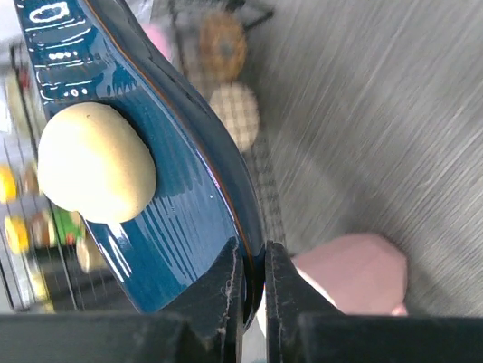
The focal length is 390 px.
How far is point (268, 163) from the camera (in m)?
0.41
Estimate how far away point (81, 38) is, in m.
0.16
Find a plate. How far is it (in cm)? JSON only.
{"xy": [177, 212], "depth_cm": 17.9}
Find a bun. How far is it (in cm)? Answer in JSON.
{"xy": [95, 164], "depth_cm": 16.4}
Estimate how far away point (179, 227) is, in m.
0.18
